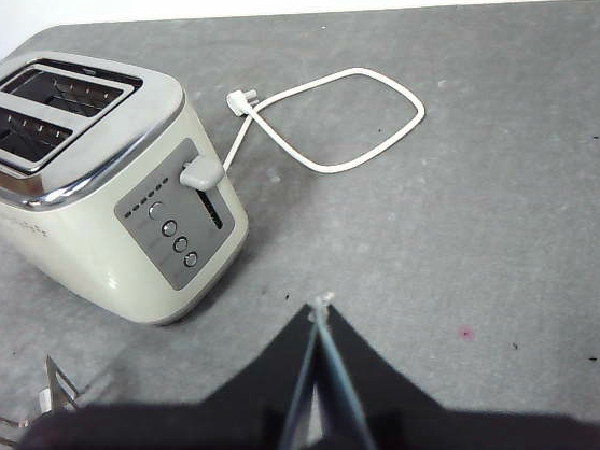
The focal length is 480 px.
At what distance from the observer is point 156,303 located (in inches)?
16.56

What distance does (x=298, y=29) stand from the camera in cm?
77.2

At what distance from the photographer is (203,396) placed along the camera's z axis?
40.7 cm

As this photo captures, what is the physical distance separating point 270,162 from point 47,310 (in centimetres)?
28.3

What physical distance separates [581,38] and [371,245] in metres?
0.396

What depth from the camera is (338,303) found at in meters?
0.429

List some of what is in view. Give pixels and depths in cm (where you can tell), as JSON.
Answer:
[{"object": "white cord", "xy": [333, 168]}, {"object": "button", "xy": [200, 173], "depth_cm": 37.7}]

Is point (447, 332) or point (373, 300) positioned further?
point (373, 300)

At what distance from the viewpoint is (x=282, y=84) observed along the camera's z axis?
68.2cm

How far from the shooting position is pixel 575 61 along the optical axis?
21.91 inches

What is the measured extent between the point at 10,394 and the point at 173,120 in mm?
301

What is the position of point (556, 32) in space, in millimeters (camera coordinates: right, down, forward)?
(327, -245, 602)

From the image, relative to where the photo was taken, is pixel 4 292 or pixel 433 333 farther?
pixel 4 292

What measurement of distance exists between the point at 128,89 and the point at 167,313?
190 millimetres

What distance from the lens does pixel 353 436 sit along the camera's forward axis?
8.2 cm

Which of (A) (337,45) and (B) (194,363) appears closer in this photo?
(B) (194,363)

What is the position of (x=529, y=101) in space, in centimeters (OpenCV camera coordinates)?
(25.8, -13.9, 53.4)

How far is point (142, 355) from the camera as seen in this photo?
0.448 meters
